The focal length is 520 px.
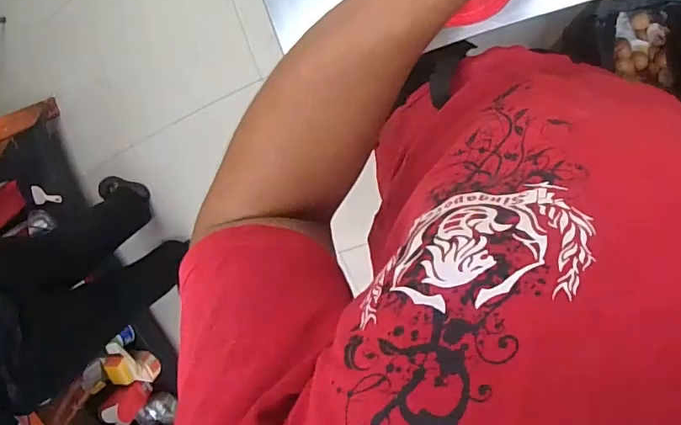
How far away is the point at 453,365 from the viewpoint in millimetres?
190

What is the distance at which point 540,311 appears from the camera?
0.19m

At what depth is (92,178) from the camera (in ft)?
6.09

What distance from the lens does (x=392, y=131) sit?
0.58 m

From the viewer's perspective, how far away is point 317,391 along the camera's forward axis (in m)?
0.21

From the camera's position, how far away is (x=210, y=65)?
1829 mm

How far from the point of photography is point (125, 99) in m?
1.67

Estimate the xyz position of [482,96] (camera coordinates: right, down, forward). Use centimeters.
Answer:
(11.0, -9.2, 39.1)

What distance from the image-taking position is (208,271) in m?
0.30

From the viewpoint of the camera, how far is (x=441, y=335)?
0.20 m
